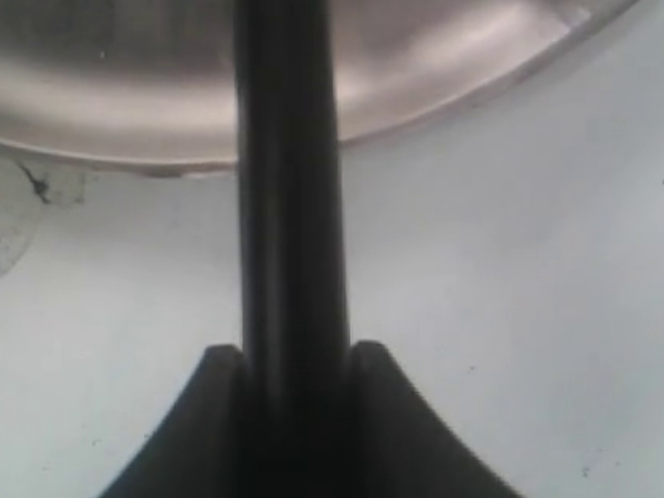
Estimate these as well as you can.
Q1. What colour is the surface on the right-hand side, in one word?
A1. Grey

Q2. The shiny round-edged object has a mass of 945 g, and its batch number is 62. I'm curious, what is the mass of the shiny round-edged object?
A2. 945 g

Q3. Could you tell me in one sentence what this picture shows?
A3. A blurry dark rod-like object, with dark gripper-like shapes at its lower end, extends over a pale, speckled surface towards a shiny, round-edged metal object at the top.

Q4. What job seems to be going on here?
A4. Possibly handling a long, rod-like object, though it's unclear

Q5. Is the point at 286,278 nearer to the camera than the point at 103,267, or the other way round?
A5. point at 286,278

